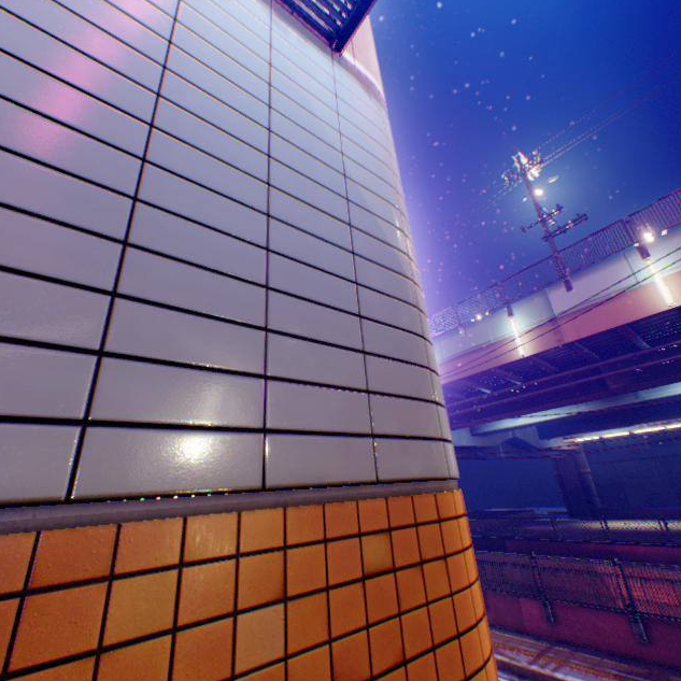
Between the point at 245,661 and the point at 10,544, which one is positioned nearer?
the point at 10,544

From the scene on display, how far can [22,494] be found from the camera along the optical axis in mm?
1114

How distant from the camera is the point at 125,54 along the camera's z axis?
202 centimetres

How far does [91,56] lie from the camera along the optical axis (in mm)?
1879

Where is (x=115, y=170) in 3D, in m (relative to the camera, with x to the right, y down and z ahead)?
(-1.12, -0.85, 1.72)

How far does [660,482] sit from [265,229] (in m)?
56.5

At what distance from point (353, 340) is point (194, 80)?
2035 mm

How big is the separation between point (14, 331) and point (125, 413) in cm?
47

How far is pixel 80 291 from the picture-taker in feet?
4.69

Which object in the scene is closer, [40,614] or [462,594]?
[40,614]

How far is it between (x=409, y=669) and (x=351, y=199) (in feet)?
10.2

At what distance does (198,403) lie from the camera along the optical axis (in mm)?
1555

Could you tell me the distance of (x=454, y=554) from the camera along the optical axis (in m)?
2.19

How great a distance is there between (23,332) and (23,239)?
1.32 feet

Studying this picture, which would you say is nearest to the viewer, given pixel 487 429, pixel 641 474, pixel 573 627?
pixel 573 627

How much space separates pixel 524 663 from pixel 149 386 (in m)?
12.8

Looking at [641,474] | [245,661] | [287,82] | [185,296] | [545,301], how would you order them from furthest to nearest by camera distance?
1. [641,474]
2. [545,301]
3. [287,82]
4. [185,296]
5. [245,661]

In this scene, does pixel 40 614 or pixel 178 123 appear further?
pixel 178 123

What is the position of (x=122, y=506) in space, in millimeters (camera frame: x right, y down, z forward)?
(-808, 613, 1275)

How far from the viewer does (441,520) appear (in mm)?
2222

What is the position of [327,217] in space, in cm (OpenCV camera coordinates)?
(-10, -94, 265)

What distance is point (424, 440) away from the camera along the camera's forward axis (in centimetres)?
240

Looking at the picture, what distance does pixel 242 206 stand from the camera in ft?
7.07
